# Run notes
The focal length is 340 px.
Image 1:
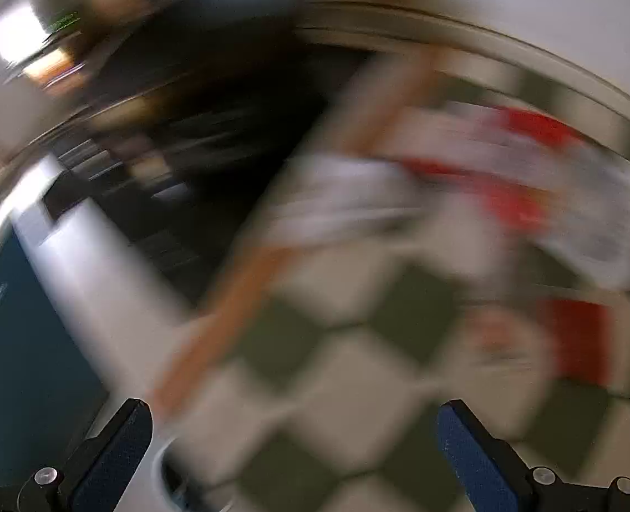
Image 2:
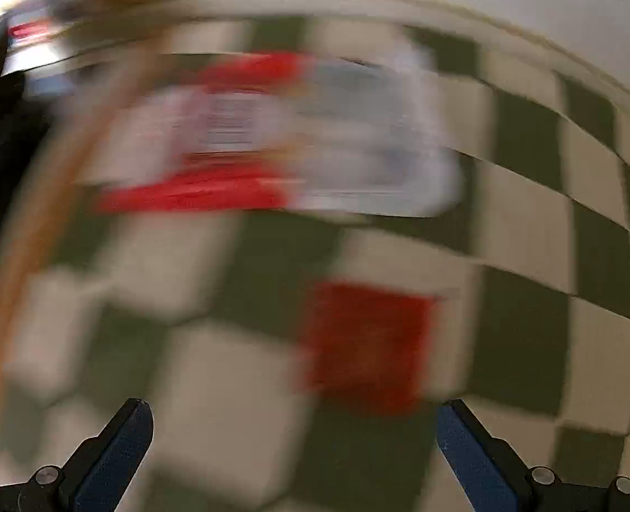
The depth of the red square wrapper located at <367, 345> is 0.18 metres.
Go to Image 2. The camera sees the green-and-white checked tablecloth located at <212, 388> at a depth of 0.18 metres.
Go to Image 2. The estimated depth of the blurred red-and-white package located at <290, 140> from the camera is 0.23 metres.
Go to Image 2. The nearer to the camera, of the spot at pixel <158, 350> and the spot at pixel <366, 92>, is the spot at pixel <158, 350>.
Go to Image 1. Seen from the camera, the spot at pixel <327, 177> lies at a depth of 0.32 metres.
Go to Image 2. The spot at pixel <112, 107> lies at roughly 0.28 metres from the camera.
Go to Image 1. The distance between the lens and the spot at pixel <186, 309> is 0.30 metres.
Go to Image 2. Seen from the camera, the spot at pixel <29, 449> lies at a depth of 0.16 metres.
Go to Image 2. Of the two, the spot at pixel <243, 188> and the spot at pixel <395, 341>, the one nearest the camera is the spot at pixel <395, 341>.
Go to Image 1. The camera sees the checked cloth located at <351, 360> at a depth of 0.25 metres.
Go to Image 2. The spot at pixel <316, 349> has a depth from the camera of 0.18 metres.
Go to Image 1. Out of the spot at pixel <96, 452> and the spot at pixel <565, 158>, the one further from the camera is the spot at pixel <565, 158>.
